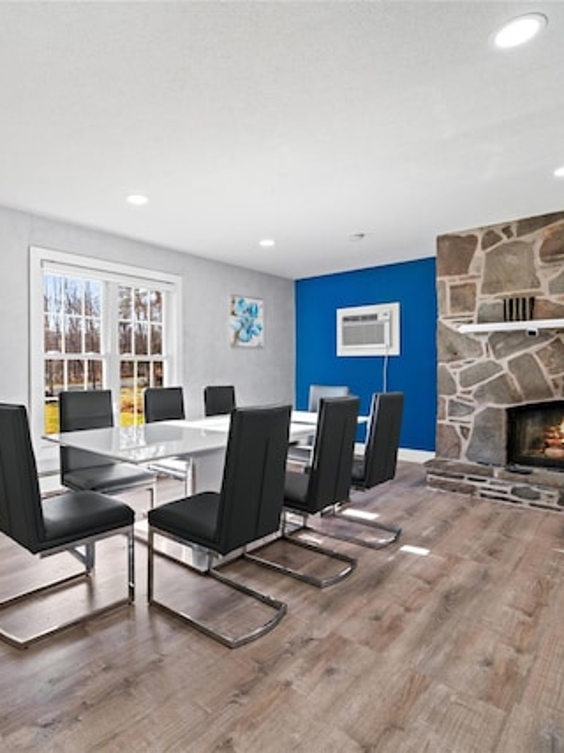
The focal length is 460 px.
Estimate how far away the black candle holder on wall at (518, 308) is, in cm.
409.4
